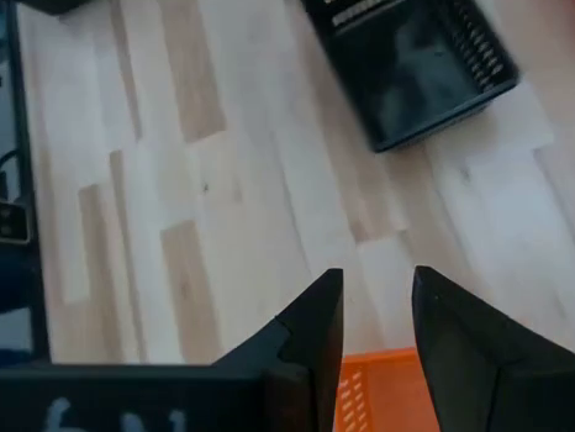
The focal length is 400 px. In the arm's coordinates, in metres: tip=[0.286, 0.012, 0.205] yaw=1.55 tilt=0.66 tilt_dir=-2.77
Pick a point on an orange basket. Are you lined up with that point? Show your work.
Orange basket: at (383, 404)
Going straight down, the gripper lands at: (431, 306)
Gap right in the image ≈ -0.039 m
Gap up in the image ≈ -0.073 m
Image right, in the arm's axes = (cos(yaw), sin(yaw)) = (cos(1.55), sin(1.55)) = (0.021, 1.000)
Image up, in the arm's axes = (-sin(yaw), cos(yaw)) = (-1.000, 0.021)
Move = gap right * image right + gap up * image up = -0.039 * (0.021, 1.000) + (-0.073) * (-1.000, 0.021) = (0.072, -0.041) m
Goal = tip + move = (0.286, 0.012) + (0.072, -0.041) = (0.358, -0.029) m
Length of the move = sqrt(0.072^2 + (-0.041)^2) = 0.083 m
Lined up (within 0.02 m)? 0.083 >= 0.02, so no
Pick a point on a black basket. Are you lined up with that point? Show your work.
Black basket: at (422, 62)
Going straight down, the gripper lands at: (431, 306)
Gap right in the image ≈ 0.004 m
Gap up in the image ≈ 0.204 m
Image right, in the arm's axes = (cos(yaw), sin(yaw)) = (cos(1.55), sin(1.55)) = (0.021, 1.000)
Image up, in the arm's axes = (-sin(yaw), cos(yaw)) = (-1.000, 0.021)
Move = gap right * image right + gap up * image up = 0.004 * (0.021, 1.000) + 0.204 * (-1.000, 0.021) = (-0.204, 0.008) m
Goal = tip + move = (0.286, 0.012) + (-0.204, 0.008) = (0.082, 0.020) m
Length of the move = sqrt((-0.204)^2 + 0.008^2) = 0.204 m
Lined up (within 0.02 m)? 0.204 >= 0.02, so no
